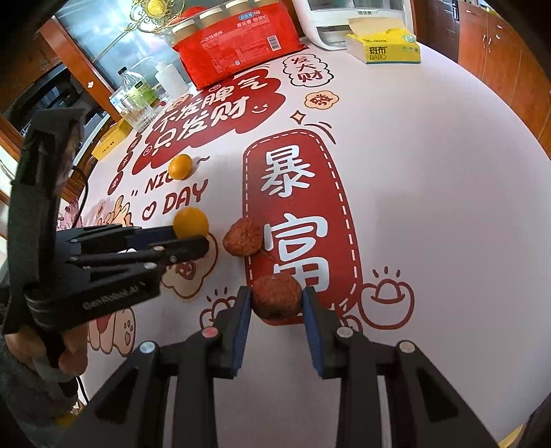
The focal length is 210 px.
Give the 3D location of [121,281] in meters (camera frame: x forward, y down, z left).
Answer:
(0.080, 0.021, 0.075)

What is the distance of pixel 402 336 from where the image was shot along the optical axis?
11.6 cm

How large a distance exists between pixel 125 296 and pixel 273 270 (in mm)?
112

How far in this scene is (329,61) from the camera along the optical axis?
305 millimetres

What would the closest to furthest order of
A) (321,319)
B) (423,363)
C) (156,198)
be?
1. (423,363)
2. (321,319)
3. (156,198)

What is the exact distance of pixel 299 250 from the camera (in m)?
0.167

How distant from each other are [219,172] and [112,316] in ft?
0.790

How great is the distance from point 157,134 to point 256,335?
0.454 metres

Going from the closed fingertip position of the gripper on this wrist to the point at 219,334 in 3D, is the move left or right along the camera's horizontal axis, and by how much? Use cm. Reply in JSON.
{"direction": "left", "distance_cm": 2.4}

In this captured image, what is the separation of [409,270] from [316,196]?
3.98 inches

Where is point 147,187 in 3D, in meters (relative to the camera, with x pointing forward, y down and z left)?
(0.285, -0.080, 0.207)

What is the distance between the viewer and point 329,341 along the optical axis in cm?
7.6

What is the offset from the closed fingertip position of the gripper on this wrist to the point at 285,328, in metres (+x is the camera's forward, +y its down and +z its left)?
(0.016, 0.031, -0.006)

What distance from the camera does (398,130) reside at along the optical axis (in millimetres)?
187

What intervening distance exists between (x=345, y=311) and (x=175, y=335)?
15.3 centimetres

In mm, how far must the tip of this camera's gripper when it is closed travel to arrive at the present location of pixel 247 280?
48

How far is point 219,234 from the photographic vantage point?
0.650ft

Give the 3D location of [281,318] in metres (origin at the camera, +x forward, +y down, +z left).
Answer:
(0.116, 0.047, -0.003)

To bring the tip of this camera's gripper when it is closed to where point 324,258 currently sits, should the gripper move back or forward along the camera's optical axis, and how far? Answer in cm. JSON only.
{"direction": "forward", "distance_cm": 2.9}

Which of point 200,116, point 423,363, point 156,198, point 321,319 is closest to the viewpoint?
point 423,363

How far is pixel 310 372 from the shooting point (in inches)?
4.97

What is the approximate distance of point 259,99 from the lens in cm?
29.2

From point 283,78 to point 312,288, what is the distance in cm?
37.6

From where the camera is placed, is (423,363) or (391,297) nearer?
(423,363)

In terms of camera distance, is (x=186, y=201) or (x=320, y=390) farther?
(x=186, y=201)

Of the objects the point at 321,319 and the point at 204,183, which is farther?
the point at 204,183

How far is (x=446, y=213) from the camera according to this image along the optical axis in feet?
0.452
